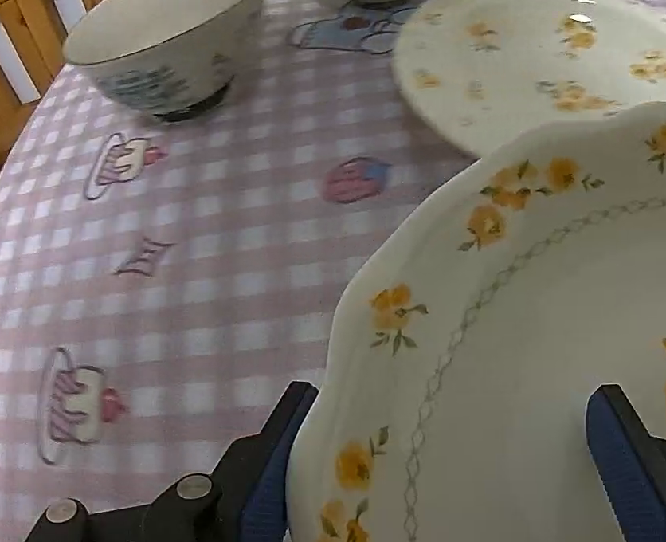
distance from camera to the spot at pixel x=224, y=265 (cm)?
22.0 cm
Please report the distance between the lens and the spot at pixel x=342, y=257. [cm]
21.1 cm
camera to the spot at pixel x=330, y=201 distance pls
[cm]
22.9 cm
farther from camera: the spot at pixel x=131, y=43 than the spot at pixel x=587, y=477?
Yes
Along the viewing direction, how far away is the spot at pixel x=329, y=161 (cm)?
24.3 cm
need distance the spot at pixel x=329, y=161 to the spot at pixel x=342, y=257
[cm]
5.9 cm
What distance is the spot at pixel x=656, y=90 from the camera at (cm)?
22.8 cm
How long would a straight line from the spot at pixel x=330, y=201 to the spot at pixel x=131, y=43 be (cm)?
17.8 cm
